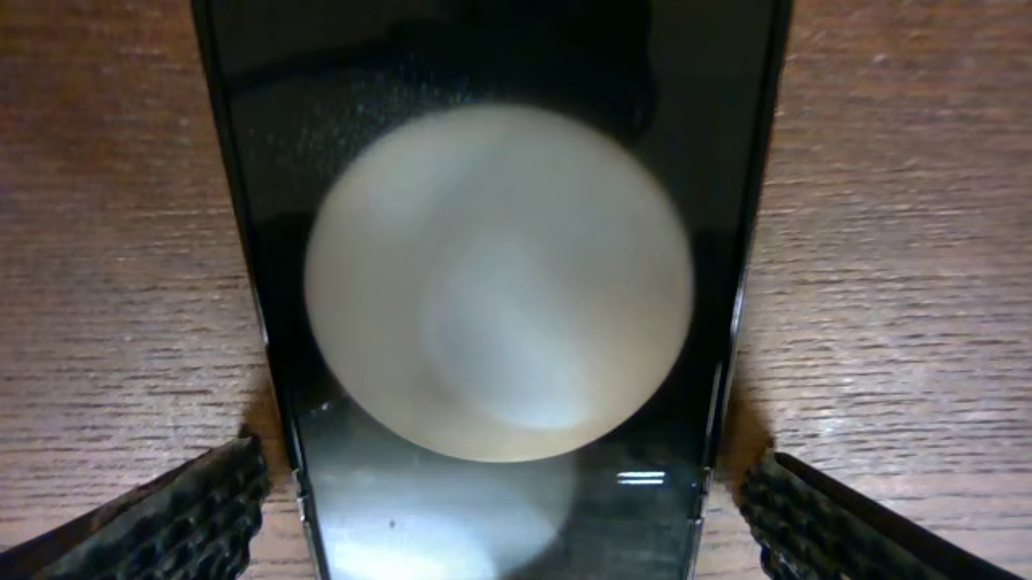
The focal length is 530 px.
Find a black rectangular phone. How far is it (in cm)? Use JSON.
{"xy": [328, 70], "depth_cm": 7.1}
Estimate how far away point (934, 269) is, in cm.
8.3
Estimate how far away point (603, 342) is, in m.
0.08
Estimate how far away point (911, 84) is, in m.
0.07
